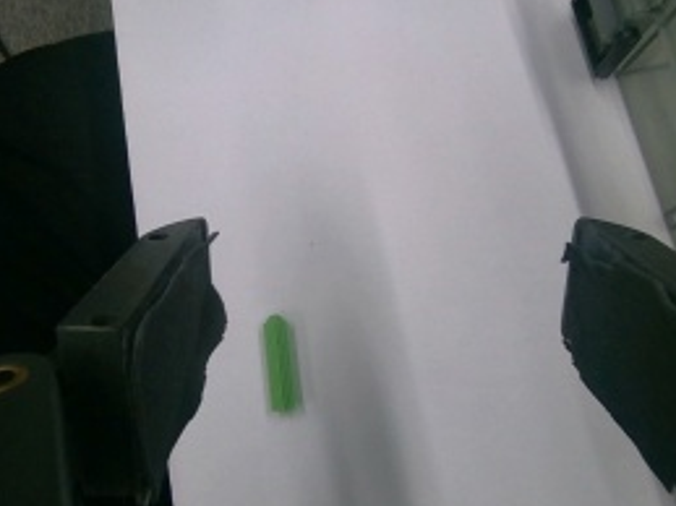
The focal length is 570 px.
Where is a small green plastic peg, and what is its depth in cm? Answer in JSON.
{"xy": [283, 363], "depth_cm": 15.3}
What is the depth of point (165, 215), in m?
0.17
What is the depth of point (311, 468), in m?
0.15
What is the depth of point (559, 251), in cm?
16.3
